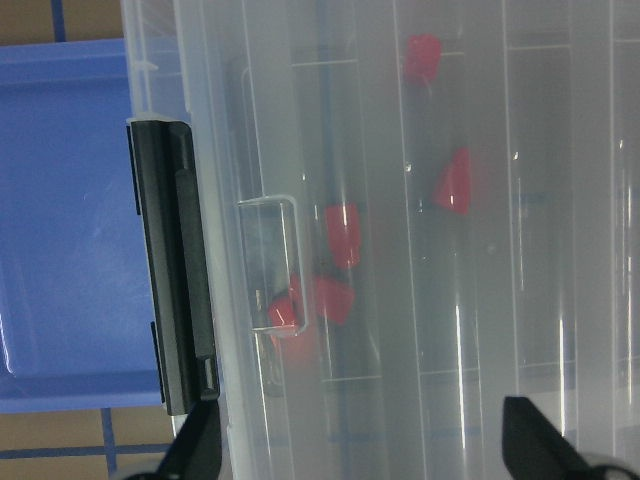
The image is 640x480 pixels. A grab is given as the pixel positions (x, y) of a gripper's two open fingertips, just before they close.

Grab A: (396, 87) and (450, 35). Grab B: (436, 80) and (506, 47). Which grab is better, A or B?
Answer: A

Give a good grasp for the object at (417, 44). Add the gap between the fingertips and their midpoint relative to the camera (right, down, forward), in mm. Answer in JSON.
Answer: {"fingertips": [[382, 36], [459, 78]], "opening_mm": 76, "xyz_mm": [86, -162, 407]}

